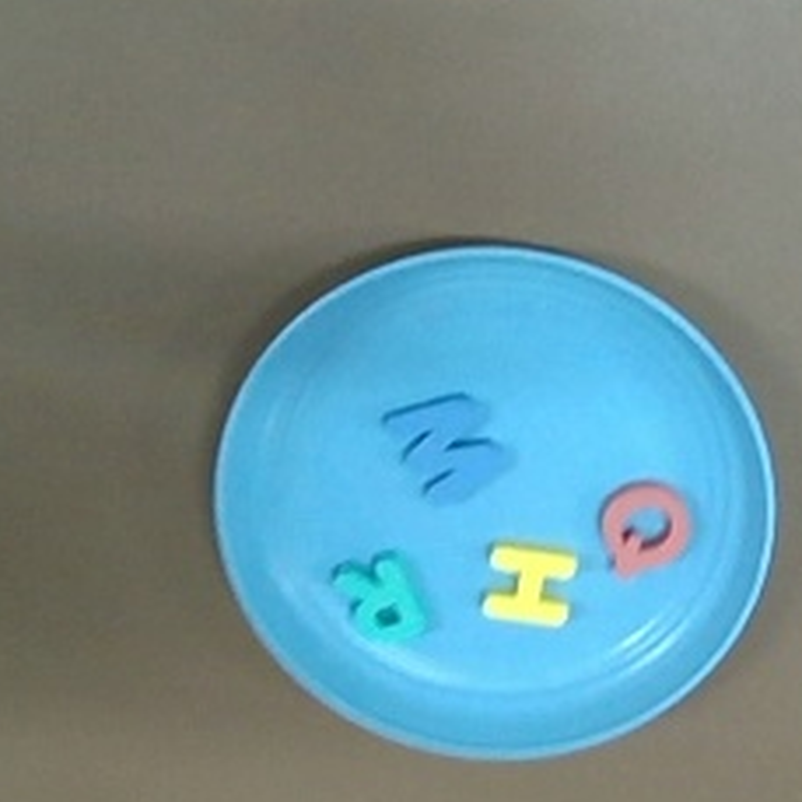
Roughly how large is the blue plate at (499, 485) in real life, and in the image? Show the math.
True size ≈ 19.6 cm
Edges: (215, 502), (772, 502)
Size in pixels = 772 - 215 = 557 px
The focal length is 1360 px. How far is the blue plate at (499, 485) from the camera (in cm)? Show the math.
Distance = focal length * true size / size in pixels = 1360 * 19.6 / 557 = 47.9 cm
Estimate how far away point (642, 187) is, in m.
0.46
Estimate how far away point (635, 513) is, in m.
0.50
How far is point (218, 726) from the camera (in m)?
0.54
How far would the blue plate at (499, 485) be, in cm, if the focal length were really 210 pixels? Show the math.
Distance = focal length * true size / size in pixels = 210 * 19.6 / 557 = 7.4 cm
